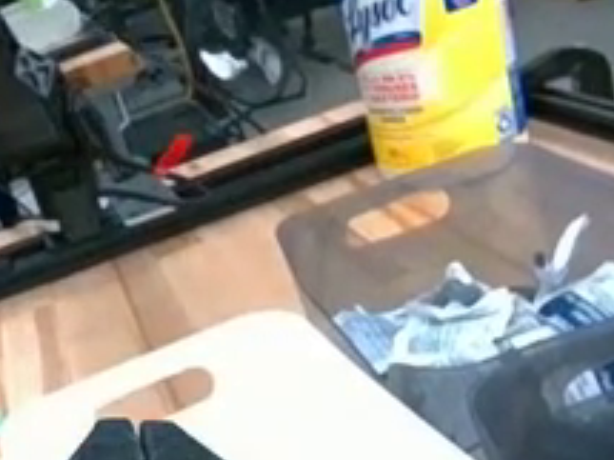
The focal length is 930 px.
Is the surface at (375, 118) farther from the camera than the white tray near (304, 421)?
yes
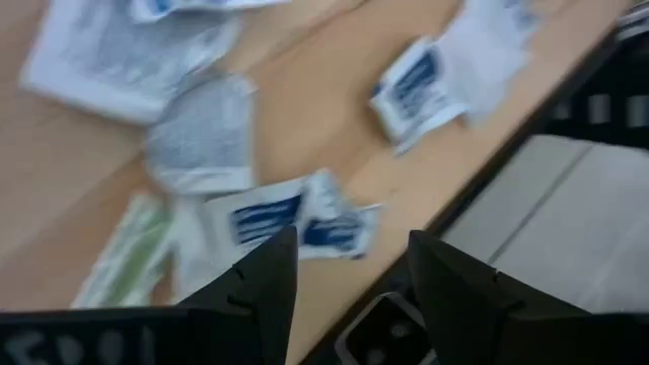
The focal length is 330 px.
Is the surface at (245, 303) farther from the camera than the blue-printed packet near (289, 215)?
no
